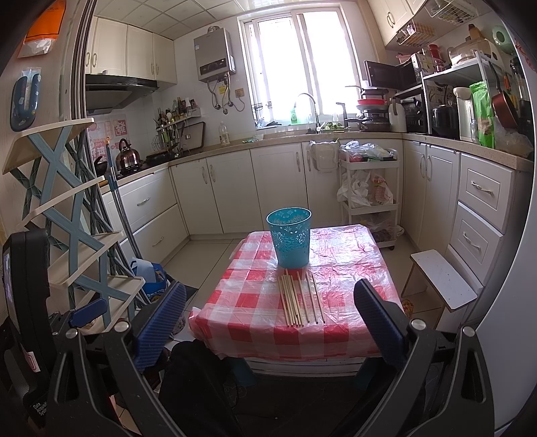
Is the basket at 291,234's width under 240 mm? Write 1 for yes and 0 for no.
1

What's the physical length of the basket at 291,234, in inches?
It measures roughly 7.7 in.

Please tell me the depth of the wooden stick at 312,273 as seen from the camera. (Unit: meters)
Approximately 0.591 m.

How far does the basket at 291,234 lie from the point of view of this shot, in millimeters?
Looks like 571 mm.

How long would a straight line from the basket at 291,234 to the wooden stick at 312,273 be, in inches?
Just about 5.4 in.

